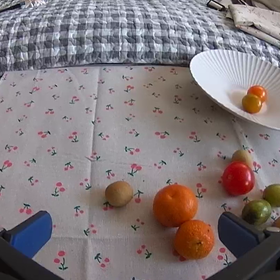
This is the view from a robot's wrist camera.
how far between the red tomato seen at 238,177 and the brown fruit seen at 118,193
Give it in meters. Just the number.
0.127
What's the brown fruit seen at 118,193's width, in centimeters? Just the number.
2.9
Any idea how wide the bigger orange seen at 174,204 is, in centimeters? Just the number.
4.3
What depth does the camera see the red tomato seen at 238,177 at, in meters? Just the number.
0.258
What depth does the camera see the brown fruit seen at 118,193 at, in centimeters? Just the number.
24.9
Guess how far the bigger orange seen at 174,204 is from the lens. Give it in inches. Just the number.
9.0
